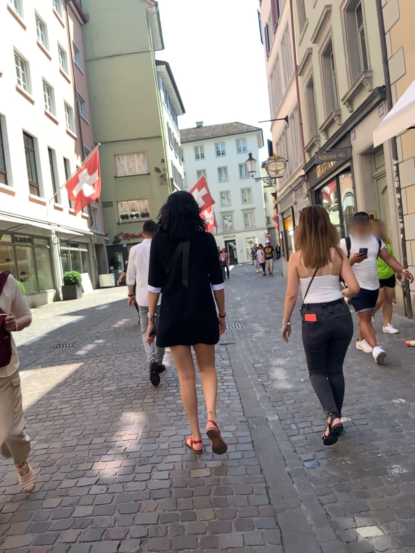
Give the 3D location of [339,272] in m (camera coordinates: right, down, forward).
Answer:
(0.86, -0.02, 3.05)

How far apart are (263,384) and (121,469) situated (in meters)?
1.90

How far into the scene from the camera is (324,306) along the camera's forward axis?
120 inches

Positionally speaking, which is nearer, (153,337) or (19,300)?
(19,300)

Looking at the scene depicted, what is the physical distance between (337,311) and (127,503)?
1.70 metres

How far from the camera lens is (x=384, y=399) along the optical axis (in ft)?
12.1

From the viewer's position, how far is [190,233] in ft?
9.61

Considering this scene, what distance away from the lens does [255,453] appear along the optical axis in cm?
300

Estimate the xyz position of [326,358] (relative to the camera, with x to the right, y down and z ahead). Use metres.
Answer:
(0.79, 0.56, 3.10)

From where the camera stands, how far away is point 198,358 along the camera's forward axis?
309 cm

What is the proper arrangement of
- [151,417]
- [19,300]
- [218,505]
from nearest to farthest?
[218,505], [19,300], [151,417]

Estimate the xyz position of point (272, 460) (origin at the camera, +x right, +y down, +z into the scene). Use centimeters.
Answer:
(40, 115, 289)

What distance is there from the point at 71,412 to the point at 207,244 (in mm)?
2107

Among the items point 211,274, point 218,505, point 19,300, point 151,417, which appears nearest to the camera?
point 218,505

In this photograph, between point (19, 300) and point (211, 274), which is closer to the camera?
point (19, 300)

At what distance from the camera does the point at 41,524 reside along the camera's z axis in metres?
2.33

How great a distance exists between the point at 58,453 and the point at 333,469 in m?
1.82

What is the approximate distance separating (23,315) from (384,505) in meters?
2.10

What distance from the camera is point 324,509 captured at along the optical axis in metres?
2.30

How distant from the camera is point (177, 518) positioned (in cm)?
231

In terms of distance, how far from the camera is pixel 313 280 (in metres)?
3.06

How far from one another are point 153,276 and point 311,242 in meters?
1.06

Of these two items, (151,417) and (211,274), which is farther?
(151,417)
